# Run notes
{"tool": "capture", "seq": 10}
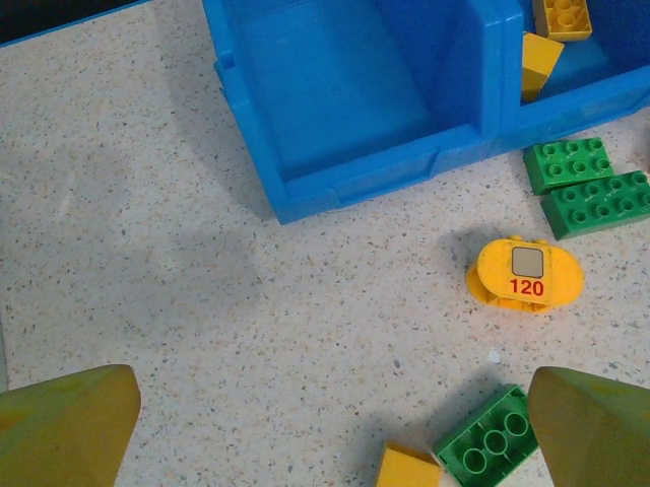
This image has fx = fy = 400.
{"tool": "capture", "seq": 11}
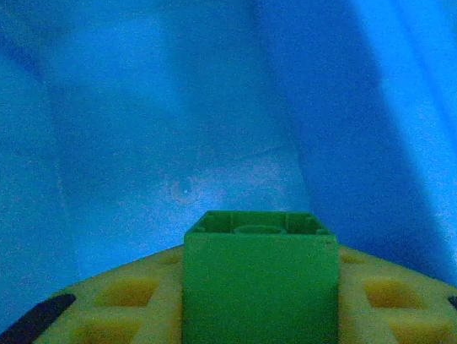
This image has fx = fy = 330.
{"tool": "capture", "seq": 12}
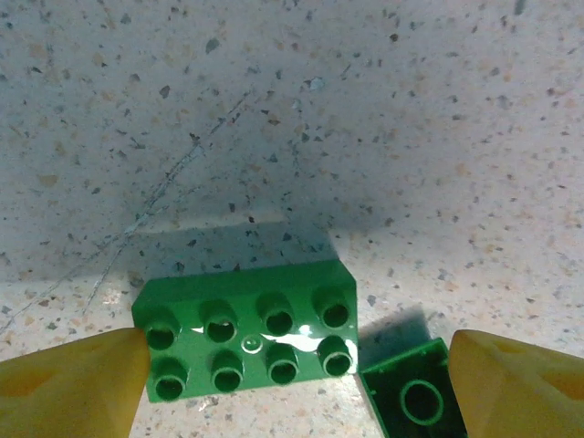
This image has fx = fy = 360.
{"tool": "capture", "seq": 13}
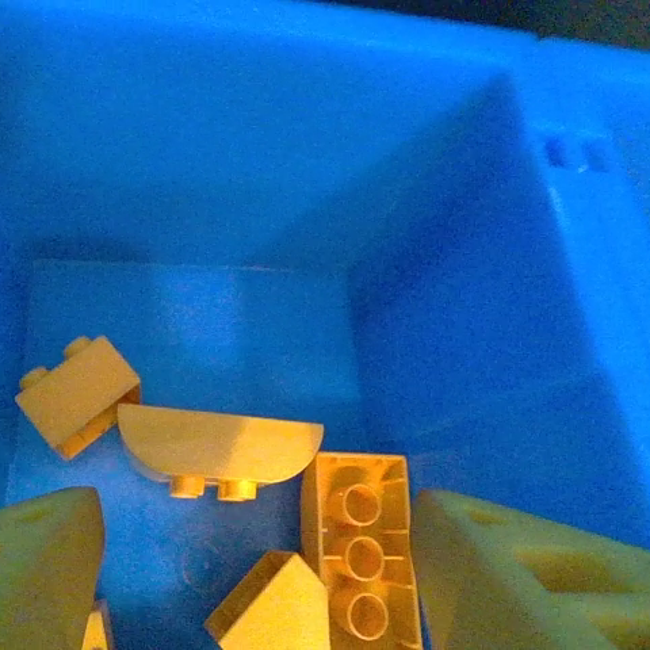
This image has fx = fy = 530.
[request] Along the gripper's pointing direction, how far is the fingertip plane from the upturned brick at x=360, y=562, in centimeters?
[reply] 4.6cm along the approach axis.
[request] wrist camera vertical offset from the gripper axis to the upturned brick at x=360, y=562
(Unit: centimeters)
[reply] Just 6.8cm down.
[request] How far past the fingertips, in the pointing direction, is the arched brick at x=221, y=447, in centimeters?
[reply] Around 5.7cm to go.
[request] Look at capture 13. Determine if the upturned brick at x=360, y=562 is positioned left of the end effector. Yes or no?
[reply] no
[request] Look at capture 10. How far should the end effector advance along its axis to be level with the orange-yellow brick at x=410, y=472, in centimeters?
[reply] The orange-yellow brick at x=410, y=472 is 6.8cm ahead.
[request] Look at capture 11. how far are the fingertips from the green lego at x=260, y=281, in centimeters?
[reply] Close to 2.7cm.
